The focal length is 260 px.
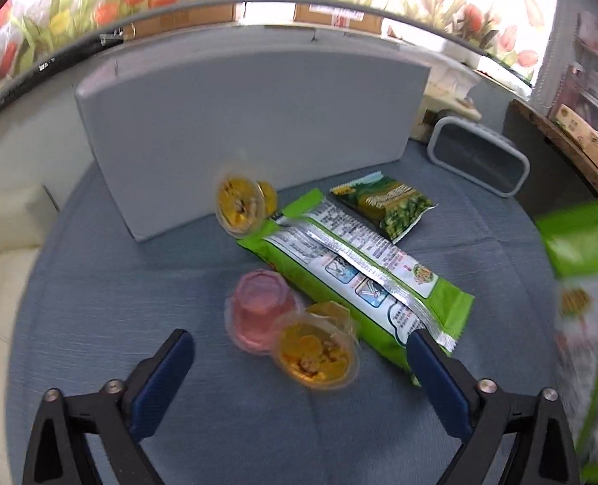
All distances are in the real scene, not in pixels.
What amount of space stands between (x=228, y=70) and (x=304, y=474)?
0.219 metres

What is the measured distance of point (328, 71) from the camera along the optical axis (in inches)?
5.99

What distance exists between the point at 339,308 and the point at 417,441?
0.302 ft

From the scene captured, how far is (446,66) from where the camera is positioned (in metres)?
0.244

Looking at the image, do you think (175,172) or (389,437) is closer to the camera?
(389,437)

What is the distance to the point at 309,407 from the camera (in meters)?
0.114

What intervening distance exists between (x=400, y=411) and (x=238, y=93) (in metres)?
0.206

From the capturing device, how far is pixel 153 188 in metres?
0.150

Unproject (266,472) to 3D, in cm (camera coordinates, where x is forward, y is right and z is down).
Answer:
(8.9, -1.7, 11.2)

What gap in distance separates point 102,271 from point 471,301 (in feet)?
0.876

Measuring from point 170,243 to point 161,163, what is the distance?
0.061 metres

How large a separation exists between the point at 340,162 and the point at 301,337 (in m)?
0.172

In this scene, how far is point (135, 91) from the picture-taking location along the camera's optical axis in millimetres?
101

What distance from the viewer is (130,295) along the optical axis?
144mm

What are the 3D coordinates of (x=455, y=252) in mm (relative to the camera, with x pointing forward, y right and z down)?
(192, 132, 7)

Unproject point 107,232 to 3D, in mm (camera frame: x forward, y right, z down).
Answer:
(176, -161, -11)

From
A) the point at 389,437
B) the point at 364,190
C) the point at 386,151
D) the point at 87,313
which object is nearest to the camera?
the point at 389,437

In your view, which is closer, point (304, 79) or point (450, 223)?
point (304, 79)

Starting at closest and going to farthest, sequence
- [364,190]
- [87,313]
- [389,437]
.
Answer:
[389,437]
[87,313]
[364,190]

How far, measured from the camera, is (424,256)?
18.6cm

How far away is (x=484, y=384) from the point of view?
6.0 centimetres

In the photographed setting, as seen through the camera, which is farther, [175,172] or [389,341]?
[175,172]

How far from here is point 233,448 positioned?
0.096 meters
